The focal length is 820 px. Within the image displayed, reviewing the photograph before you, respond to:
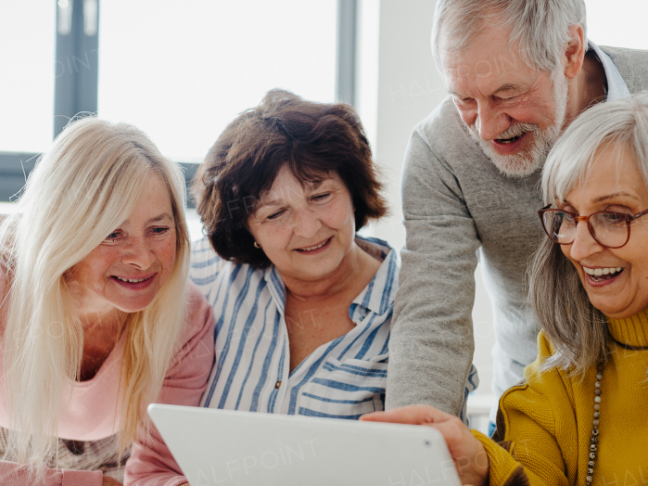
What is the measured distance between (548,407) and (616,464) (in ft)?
0.38

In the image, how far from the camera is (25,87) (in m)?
3.53

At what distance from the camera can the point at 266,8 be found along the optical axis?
3.71 metres

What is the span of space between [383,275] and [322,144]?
28 cm

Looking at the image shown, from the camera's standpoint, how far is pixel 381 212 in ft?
5.54

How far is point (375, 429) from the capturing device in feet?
2.28

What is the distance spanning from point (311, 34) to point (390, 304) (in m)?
2.46

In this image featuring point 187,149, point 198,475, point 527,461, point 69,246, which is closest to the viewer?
point 198,475

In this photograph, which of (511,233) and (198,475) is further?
(511,233)

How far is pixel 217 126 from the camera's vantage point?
3657 millimetres

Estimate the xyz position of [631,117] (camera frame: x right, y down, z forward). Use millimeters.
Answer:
(406, -166, 1062)

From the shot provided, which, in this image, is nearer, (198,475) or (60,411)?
(198,475)

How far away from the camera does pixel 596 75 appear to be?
1553 millimetres

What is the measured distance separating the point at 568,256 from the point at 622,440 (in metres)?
0.26

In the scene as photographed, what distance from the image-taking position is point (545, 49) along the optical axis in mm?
1371

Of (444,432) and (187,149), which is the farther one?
(187,149)

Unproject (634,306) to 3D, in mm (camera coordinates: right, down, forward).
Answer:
(420, 86, 1076)

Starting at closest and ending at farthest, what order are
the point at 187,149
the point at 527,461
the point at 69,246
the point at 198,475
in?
1. the point at 198,475
2. the point at 527,461
3. the point at 69,246
4. the point at 187,149

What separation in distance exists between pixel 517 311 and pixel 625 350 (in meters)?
0.55

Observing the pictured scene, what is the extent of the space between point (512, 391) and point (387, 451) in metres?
0.49

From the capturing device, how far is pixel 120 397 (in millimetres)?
1536

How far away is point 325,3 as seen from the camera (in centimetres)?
378

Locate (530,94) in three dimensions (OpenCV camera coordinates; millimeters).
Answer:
(351, -251, 1379)
